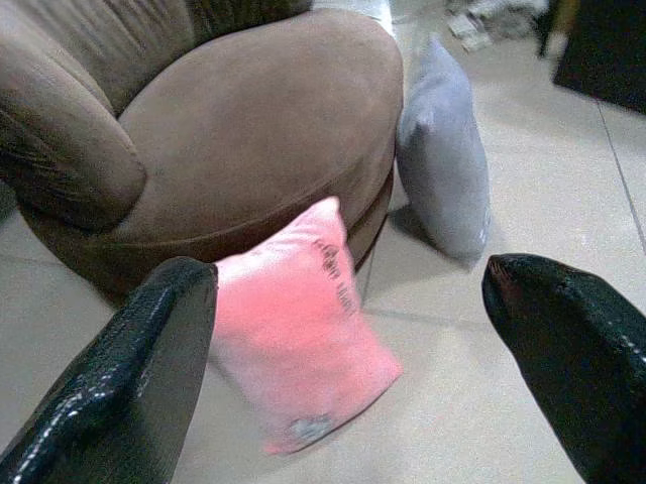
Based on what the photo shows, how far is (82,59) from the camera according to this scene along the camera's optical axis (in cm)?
69.4

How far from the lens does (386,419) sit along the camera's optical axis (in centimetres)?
69.1

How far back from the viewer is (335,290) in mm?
553

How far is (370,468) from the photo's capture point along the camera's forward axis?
64.8 cm

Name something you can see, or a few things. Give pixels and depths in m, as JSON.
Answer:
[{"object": "brown sofa", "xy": [262, 130], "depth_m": 0.601}, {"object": "floor", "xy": [483, 404], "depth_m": 0.686}]

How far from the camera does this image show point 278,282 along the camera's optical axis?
1.706 ft

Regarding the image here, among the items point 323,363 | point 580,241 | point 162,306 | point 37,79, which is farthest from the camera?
point 580,241

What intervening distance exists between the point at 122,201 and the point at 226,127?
18.3 centimetres

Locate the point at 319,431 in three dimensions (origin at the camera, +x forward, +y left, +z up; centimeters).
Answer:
(62.4, 0.2, -29.1)

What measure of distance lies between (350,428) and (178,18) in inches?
34.42

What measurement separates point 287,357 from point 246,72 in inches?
19.18

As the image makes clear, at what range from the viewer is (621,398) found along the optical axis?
61 mm

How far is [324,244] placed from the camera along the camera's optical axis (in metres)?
0.541

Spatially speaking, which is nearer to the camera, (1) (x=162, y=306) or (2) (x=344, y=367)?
(1) (x=162, y=306)

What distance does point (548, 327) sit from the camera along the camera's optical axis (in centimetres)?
7.8

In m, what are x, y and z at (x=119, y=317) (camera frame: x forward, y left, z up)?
(0.069, 0.034, -0.013)

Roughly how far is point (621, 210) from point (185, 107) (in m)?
0.927

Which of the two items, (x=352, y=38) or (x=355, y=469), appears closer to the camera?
(x=355, y=469)
